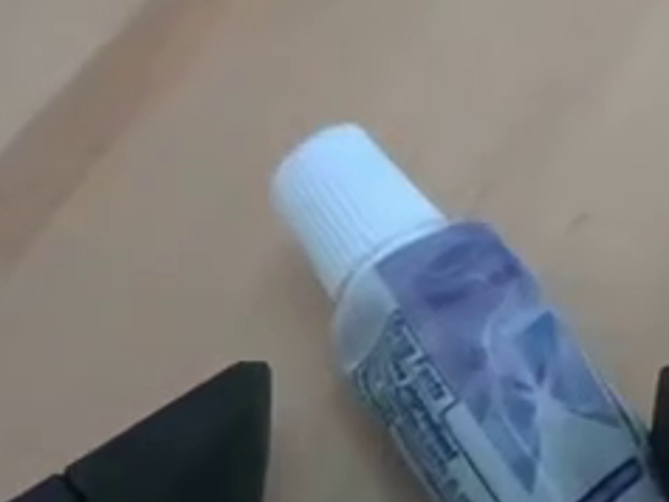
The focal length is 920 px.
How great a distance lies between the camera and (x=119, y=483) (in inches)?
2.93

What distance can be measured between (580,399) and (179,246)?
0.196ft

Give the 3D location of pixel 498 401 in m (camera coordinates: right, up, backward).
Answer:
(0.018, -0.017, -0.100)

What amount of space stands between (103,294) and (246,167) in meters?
0.028

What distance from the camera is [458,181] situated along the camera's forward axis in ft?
0.442

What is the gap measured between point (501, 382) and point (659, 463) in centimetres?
2.1

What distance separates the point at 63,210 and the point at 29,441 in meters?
0.034

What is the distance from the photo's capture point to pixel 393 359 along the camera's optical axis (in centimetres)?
10.5

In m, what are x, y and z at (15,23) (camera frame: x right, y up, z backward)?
(-0.051, 0.037, -0.151)

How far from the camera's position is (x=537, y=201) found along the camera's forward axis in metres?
0.133

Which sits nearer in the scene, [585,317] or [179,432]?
[179,432]

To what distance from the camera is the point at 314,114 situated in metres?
0.141

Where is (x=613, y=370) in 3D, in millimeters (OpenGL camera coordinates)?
(37, -16, -120)

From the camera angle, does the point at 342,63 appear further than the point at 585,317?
Yes

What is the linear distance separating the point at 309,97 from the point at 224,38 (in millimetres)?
18

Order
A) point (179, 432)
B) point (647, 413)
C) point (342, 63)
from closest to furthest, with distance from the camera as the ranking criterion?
point (179, 432) < point (647, 413) < point (342, 63)

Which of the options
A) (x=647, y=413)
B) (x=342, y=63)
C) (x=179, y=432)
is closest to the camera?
(x=179, y=432)

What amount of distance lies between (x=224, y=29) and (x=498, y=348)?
76 mm

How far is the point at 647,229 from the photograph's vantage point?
0.130 m

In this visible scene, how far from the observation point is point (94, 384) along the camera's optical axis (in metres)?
0.121

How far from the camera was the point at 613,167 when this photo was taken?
13.5cm

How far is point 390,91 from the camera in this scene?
0.469 ft
